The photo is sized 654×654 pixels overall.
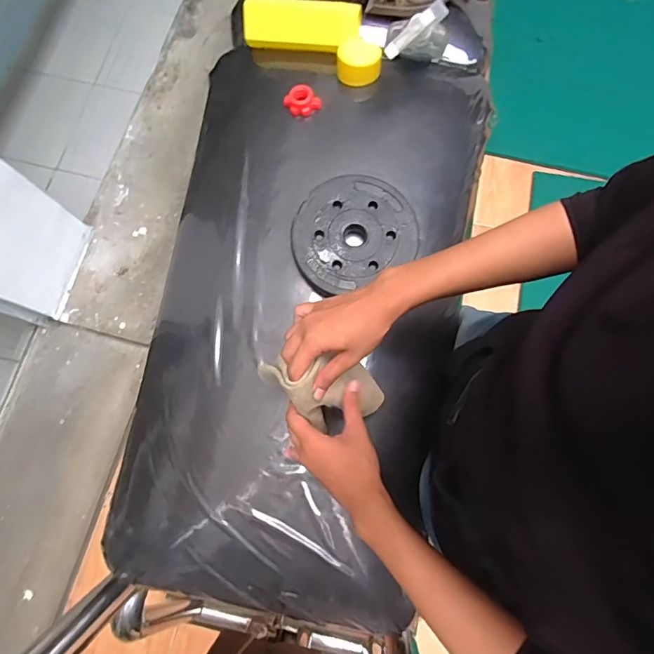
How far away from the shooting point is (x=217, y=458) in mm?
602

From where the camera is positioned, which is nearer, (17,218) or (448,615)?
(448,615)

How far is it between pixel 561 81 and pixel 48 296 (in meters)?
1.833

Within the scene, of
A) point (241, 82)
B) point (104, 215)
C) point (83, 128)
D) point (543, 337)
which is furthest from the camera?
point (83, 128)

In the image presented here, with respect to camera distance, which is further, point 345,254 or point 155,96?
point 155,96

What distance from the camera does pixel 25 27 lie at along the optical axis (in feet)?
5.804

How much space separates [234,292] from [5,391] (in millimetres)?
979

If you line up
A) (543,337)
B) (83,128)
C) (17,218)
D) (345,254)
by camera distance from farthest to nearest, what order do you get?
1. (83,128)
2. (17,218)
3. (345,254)
4. (543,337)

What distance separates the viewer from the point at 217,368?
0.629 meters

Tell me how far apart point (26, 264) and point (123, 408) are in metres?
0.434

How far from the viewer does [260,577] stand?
1.948 ft

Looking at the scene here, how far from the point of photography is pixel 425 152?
2.151ft

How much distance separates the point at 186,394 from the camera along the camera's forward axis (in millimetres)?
634

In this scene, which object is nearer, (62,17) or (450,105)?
(450,105)

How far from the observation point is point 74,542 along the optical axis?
1.145 metres

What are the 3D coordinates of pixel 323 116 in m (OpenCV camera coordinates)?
(-0.005, -0.312, 0.665)

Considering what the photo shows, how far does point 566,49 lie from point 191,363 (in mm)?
1676

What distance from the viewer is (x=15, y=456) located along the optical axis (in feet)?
3.955

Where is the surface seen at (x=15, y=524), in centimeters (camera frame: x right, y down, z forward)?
(-81.3, 51.6, 117.4)

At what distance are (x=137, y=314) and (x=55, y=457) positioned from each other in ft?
1.455

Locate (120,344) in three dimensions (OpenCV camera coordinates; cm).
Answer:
(-57.6, 4.8, 125.3)

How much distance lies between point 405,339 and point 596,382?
0.387 metres

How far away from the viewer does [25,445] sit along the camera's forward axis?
3.986 feet
